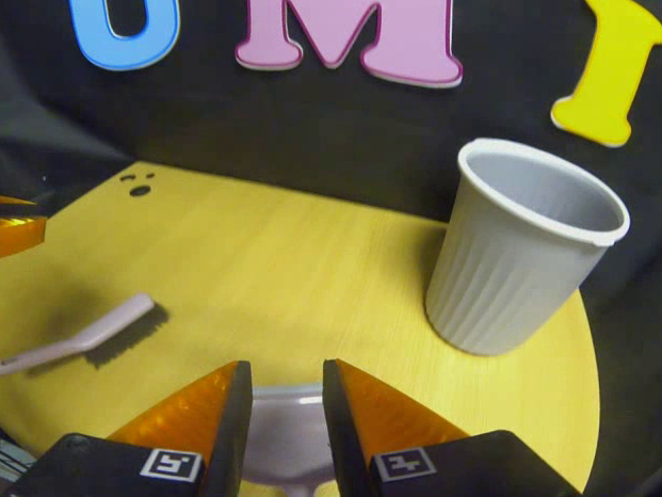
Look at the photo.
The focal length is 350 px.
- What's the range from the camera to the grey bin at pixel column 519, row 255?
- 0.277 m
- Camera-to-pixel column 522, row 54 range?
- 0.353 m
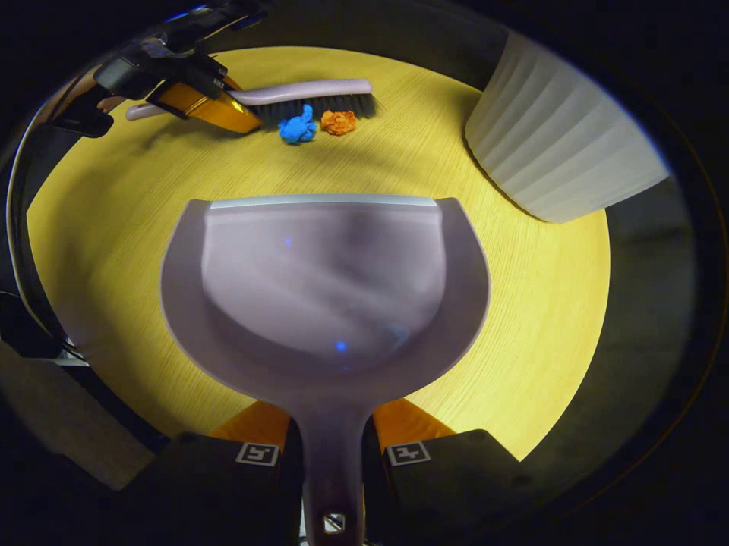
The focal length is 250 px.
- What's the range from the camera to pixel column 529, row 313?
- 0.195 m
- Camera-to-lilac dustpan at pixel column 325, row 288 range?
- 0.164 m
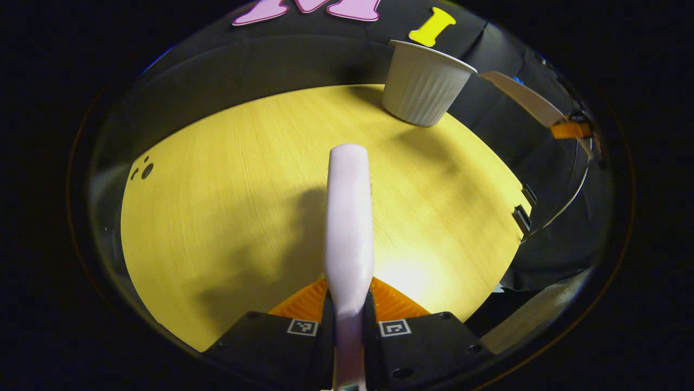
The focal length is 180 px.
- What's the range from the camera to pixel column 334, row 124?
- 0.286 m
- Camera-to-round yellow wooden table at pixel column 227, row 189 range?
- 0.196 m
